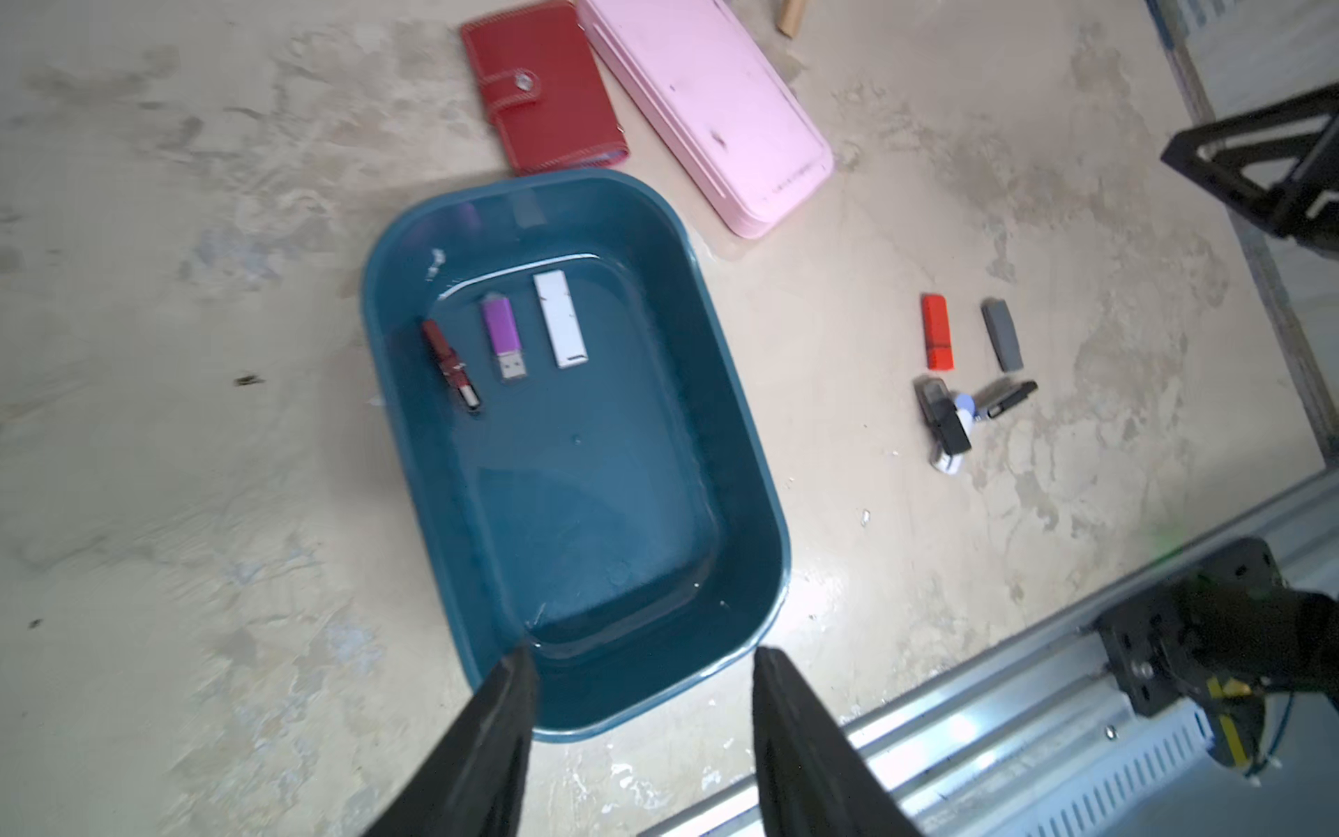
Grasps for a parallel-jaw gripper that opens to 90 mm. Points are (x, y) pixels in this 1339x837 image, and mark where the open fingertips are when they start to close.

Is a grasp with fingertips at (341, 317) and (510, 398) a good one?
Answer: Yes

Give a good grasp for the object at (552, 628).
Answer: [[401, 497], [569, 441]]

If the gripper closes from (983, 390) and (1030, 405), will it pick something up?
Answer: No

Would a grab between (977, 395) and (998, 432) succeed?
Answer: No

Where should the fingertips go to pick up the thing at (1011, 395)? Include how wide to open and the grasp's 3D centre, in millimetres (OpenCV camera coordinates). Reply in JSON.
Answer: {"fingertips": [[995, 380], [1018, 418]], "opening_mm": 33, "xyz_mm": [276, -6, 366]}

